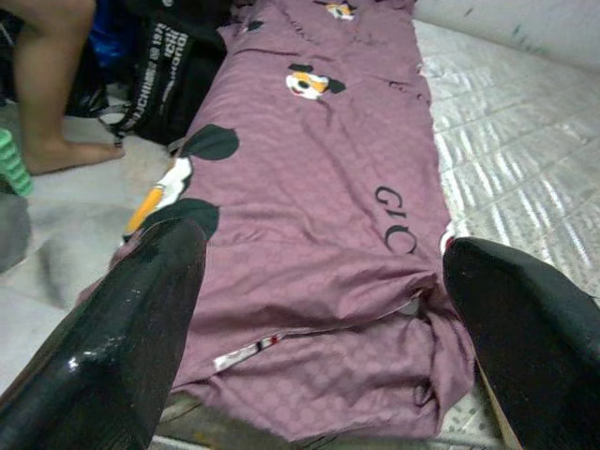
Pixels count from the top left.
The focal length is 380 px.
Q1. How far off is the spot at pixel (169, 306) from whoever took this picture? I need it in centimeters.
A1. 7.4

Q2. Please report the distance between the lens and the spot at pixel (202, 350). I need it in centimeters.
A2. 34.7

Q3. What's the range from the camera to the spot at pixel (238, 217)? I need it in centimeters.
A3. 47.2

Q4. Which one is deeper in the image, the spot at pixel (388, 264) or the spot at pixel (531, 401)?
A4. spot at pixel (388, 264)

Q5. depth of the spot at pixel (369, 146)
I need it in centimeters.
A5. 65.5

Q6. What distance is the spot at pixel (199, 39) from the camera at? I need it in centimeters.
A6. 101.0

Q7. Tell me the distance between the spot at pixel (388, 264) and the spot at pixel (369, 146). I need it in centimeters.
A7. 31.2

